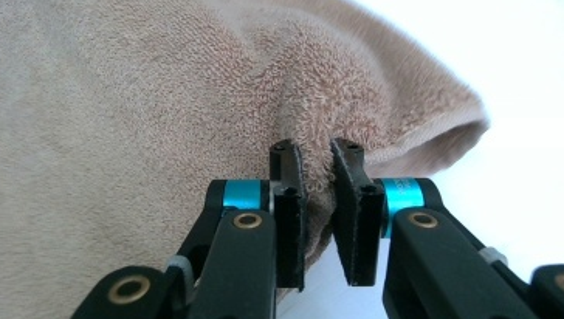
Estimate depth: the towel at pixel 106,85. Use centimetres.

18.4 cm

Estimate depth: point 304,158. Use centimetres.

11.2 cm

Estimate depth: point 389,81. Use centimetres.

15.0 cm

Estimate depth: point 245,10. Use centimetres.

18.6 cm

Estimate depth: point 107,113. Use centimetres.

17.8 cm

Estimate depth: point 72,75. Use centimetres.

19.1 cm

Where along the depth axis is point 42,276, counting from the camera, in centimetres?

14.8 cm

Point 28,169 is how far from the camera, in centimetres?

17.2 cm

